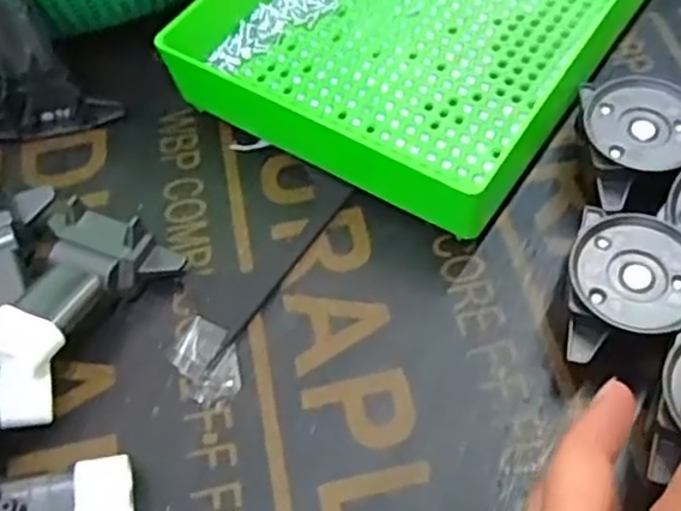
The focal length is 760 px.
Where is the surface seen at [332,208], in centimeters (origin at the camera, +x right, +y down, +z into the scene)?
(-0.3, -1.8, 29.4)

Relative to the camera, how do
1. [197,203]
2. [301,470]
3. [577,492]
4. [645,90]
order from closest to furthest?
[577,492] < [301,470] < [645,90] < [197,203]

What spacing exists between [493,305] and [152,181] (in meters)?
0.147

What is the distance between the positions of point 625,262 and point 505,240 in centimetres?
5.0

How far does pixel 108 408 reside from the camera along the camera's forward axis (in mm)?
262

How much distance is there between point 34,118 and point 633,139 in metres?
0.249

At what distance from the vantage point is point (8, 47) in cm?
30.8

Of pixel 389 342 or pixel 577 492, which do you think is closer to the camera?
pixel 577 492

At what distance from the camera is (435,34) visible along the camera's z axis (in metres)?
0.323

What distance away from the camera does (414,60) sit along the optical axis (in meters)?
0.316

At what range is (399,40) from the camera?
323mm

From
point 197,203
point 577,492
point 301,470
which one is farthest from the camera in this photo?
point 197,203

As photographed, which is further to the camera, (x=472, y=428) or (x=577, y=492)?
(x=472, y=428)

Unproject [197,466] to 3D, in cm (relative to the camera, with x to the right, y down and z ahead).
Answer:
(-4.6, 6.8, 24.8)

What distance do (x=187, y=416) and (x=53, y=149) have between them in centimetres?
14.0

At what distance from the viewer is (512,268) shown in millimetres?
273

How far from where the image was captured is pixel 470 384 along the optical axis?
0.824 feet

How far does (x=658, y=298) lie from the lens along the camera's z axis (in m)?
0.233

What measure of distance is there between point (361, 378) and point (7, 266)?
0.441 ft

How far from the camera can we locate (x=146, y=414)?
260 mm

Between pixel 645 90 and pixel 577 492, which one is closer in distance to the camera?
pixel 577 492

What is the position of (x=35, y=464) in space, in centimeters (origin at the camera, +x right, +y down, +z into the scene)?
(-10.0, 6.9, 25.4)

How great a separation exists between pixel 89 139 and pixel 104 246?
0.075 meters
